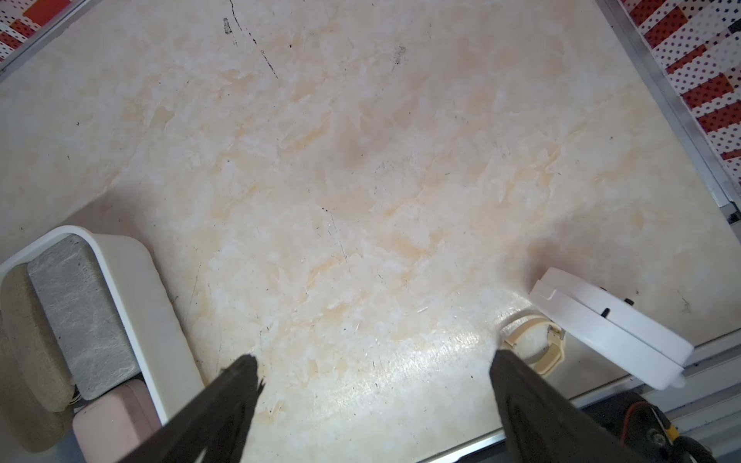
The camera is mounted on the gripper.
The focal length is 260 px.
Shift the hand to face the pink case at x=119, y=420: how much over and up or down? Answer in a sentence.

Depth aside, aligning with the pink case needs a move of 0.271 meters left and 0.206 meters down.

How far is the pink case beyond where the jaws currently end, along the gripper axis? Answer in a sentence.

Moving straight along its axis, the tool tip reaches the level of the pink case after 0.097 meters.

